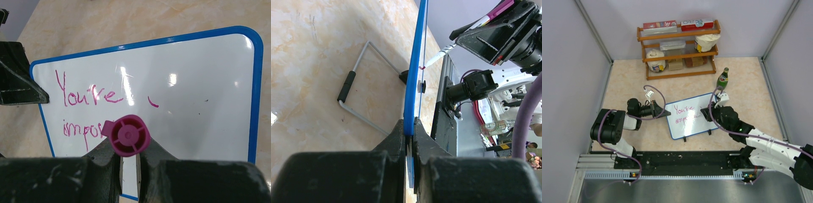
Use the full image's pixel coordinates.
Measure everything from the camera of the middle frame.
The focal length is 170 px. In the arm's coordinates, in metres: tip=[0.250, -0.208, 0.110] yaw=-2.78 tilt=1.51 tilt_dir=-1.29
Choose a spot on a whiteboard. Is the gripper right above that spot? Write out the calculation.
Whiteboard: at (410, 85)
Spot straight below the gripper: (344, 146)
Gap right in the image ≈ -0.042 m, after correcting for the viewing angle (in raw pixels, the point is right of the landing spot)
Gap up in the image ≈ -0.002 m
Image right, in the arm's axes = (cos(yaw), sin(yaw)) = (cos(-2.78), sin(-2.78)) = (-0.935, -0.354)
Image up, in the arm's axes = (-sin(yaw), cos(yaw)) = (0.354, -0.935)
Move = gap right · image right + gap up · image up = -0.042 · (-0.935, -0.354) + (-0.002) · (0.354, -0.935) = (0.039, 0.017) m
New position = tip + move = (0.250, -0.208) + (0.039, 0.017) = (0.289, -0.191) m
Length of the move = √(0.039² + 0.017²) = 0.043 m
Lined up (within 0.02 m)? 0.043 ≥ 0.02, so no
